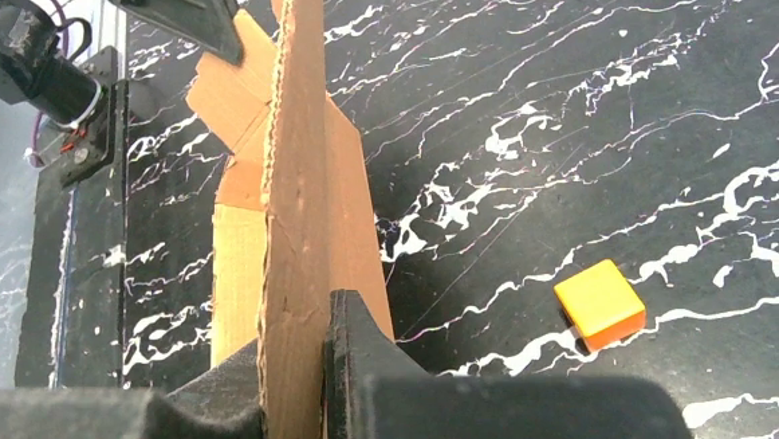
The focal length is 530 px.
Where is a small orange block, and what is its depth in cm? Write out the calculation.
Location: (601, 302)
Edges: (584, 272), (621, 338)
Apparent span = √((621 − 584)² + (338 − 272)²) = 76 px
True span ≈ 3.5 cm
Depth = focal length × true span ÷ apparent span = 530 × 3.5 ÷ 76 = 24.4 cm
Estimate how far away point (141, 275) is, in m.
0.435
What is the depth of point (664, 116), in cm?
29.0
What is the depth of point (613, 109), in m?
0.306
